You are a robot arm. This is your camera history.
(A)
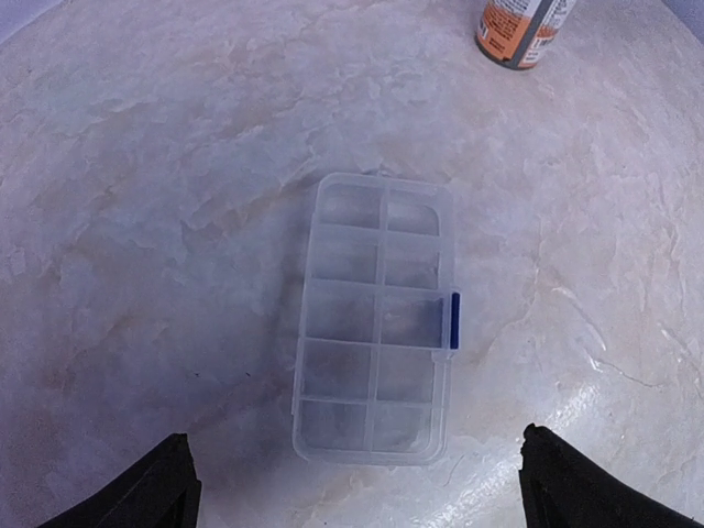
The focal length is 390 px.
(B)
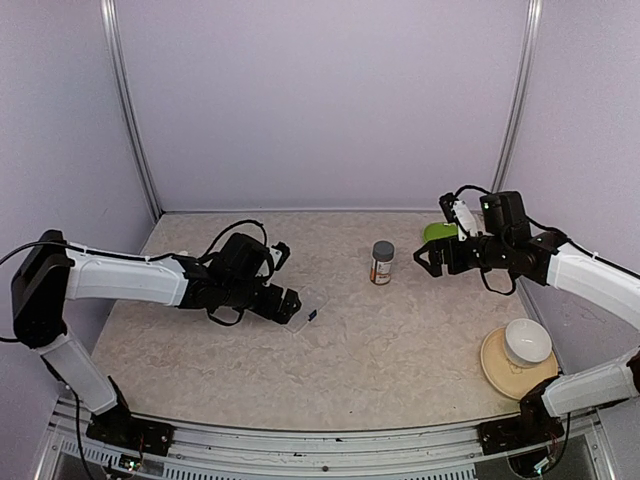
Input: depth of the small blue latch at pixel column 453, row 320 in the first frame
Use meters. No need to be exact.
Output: 0.17m
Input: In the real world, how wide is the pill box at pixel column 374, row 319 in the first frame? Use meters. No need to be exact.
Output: 0.07m
